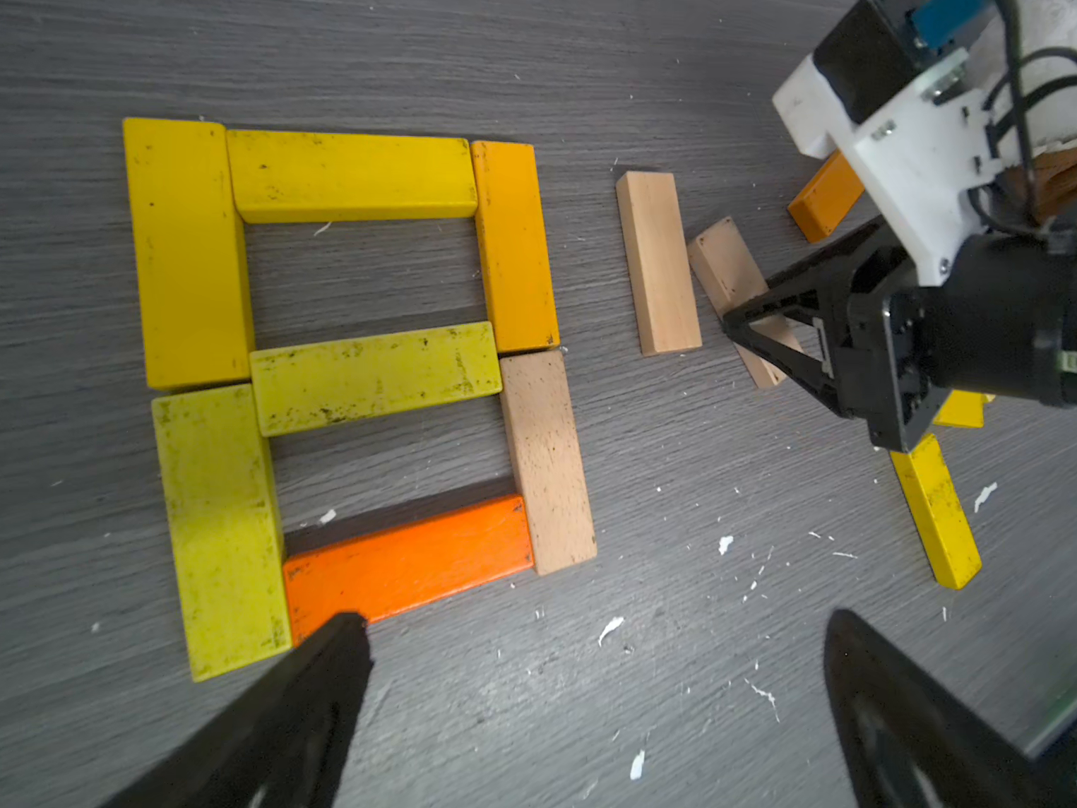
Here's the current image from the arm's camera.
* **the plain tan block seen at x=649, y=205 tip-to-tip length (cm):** 8.9
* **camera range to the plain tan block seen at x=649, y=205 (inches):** 9.7
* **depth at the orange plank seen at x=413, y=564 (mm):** 183
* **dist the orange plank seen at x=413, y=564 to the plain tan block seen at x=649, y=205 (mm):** 192
